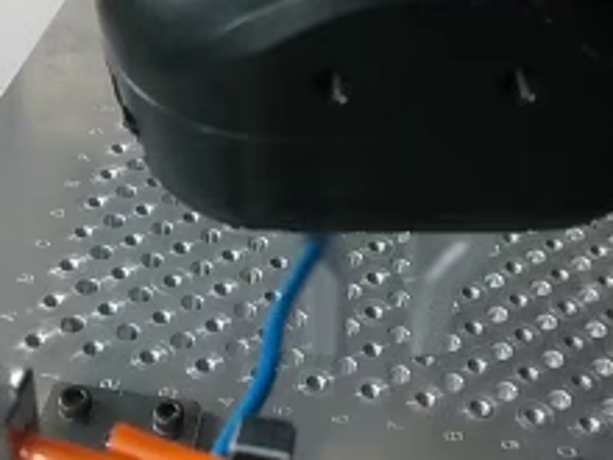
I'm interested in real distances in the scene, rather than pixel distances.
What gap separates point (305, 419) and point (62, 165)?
167 mm

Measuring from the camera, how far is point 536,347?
0.330 m

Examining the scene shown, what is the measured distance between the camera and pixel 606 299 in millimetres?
356

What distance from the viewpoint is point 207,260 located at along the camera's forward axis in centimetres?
34.3

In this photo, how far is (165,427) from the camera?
270 mm

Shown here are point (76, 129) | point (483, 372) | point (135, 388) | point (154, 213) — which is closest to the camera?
point (135, 388)

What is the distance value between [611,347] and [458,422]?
81 mm

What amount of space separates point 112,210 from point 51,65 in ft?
0.387

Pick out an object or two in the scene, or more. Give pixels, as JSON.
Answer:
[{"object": "cable", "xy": [271, 347]}]

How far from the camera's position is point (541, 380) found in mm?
316

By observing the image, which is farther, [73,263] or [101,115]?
[101,115]

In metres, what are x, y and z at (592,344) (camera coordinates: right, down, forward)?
(0.114, 0.046, 0.334)

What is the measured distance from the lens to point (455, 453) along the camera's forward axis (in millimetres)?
286

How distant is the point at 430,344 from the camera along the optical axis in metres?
0.322

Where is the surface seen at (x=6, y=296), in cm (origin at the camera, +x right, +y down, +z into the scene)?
(-11.1, 2.5, 31.4)

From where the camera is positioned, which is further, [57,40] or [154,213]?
[57,40]

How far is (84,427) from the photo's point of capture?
10.60 inches

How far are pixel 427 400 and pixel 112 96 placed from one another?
0.733ft
